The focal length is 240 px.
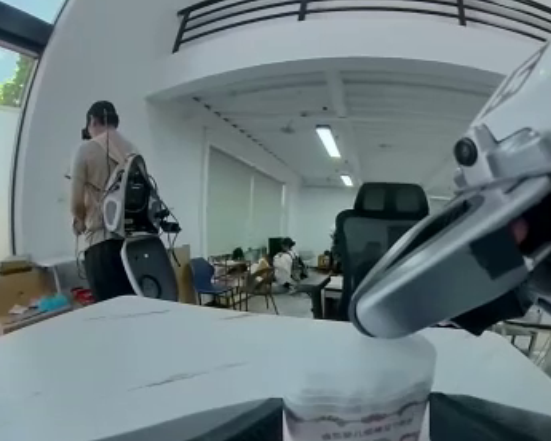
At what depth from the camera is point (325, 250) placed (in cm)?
511.7

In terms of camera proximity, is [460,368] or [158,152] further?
[158,152]

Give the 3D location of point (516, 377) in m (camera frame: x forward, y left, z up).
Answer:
(0.122, -0.230, -0.147)

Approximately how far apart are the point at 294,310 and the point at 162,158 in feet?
7.905

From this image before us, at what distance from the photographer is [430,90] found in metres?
2.158

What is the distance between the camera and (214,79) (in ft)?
7.521

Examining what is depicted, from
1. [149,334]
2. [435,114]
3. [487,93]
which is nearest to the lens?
[149,334]

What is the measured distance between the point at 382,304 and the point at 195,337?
0.290m

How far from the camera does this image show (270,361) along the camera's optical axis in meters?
0.236

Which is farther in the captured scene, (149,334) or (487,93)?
(487,93)

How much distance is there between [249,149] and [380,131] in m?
2.219

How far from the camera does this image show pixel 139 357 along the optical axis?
0.245 metres

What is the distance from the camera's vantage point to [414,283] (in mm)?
79

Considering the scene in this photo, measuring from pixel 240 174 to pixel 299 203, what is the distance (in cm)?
158.1

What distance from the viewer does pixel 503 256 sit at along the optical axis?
65mm

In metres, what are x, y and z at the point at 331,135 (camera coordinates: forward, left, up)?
(3.173, -0.680, 1.144)

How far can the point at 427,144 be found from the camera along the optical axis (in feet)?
11.209

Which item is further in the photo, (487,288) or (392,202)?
(392,202)

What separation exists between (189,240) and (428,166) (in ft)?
14.812

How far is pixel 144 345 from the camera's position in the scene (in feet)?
0.898

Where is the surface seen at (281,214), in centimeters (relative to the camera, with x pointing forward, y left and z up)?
(555.2, -13.7, 12.7)

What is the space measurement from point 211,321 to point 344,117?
3.109 metres

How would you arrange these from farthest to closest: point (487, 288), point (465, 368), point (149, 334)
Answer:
point (149, 334) → point (465, 368) → point (487, 288)
